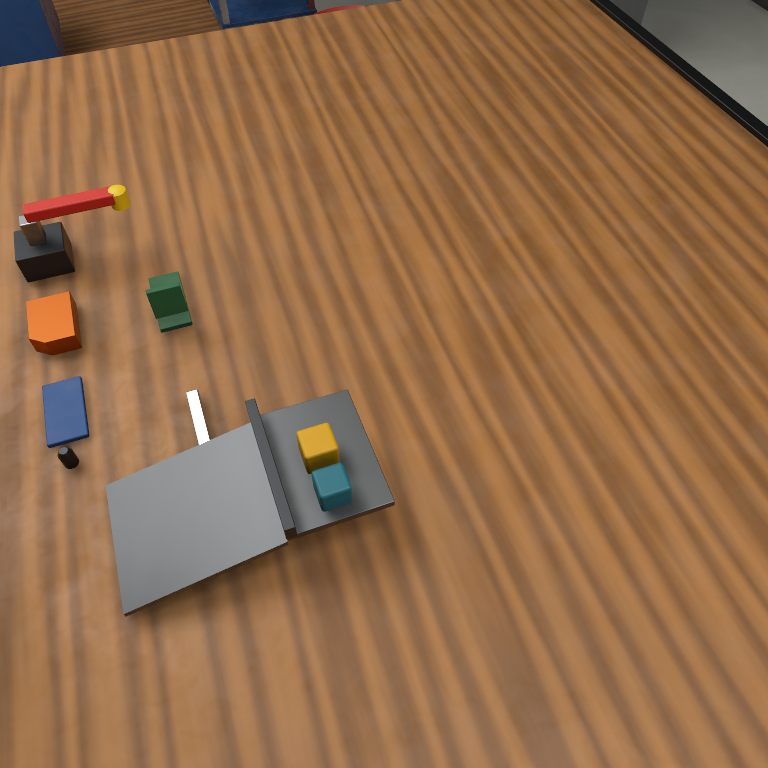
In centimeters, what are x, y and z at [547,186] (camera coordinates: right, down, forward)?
(28.2, -34.0, 116.8)

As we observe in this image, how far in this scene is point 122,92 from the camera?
1345mm

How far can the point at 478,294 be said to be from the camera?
1010 millimetres

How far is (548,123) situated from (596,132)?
0.297 feet

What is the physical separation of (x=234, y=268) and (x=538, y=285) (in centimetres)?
46.4

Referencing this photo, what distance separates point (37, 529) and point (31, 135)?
0.826 meters

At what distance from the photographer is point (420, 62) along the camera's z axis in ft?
4.659

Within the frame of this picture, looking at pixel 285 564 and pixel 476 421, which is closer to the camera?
pixel 285 564

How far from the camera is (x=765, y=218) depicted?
1119 millimetres

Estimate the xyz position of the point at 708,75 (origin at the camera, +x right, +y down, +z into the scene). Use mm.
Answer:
(1450, -1379, 3030)

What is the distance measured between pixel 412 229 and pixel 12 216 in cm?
65.8

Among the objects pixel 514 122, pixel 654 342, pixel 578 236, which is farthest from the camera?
pixel 514 122

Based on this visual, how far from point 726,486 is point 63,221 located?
1055mm

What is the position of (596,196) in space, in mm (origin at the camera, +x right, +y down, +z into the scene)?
(361, -319, 1152)

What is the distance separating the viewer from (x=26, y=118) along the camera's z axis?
1288mm

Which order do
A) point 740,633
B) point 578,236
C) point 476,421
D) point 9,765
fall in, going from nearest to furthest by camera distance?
1. point 9,765
2. point 740,633
3. point 476,421
4. point 578,236

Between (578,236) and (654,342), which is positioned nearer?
(654,342)

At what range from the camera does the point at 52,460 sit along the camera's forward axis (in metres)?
0.835

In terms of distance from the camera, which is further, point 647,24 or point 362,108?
point 647,24

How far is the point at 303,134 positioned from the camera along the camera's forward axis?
4.133 ft

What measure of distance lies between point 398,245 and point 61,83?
82.7 cm

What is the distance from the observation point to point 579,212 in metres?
1.126

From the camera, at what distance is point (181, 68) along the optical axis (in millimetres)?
1402
